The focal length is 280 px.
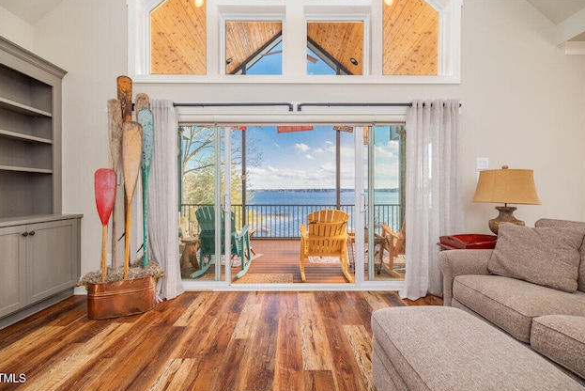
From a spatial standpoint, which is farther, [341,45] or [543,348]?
[341,45]

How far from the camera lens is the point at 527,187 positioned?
246 cm

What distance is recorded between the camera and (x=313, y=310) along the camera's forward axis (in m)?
2.71

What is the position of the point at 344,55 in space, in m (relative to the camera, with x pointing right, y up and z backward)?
(0.62, 1.68, -3.37)

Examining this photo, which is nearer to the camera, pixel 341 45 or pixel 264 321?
pixel 264 321

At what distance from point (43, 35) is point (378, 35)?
12.5ft

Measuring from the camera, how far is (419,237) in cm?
303

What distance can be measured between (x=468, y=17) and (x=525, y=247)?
269cm

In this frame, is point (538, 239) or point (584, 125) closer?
point (538, 239)

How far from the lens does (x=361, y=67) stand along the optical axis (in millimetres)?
3387

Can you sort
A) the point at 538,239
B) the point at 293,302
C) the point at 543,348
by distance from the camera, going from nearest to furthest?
the point at 543,348, the point at 538,239, the point at 293,302

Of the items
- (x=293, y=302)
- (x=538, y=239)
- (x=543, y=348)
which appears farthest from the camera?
(x=293, y=302)

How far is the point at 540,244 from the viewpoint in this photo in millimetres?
2008

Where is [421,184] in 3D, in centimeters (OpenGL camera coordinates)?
(140, 12, -304)

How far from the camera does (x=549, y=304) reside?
1.63 m

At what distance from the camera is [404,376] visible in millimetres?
1185

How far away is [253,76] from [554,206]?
3710mm

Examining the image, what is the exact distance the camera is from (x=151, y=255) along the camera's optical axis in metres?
3.05

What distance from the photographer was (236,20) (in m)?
3.37

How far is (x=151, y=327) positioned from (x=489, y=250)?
2.90 m

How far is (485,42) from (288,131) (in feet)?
16.4

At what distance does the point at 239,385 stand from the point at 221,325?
0.81m

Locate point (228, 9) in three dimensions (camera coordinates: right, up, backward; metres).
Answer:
(-0.75, 2.17, -3.28)
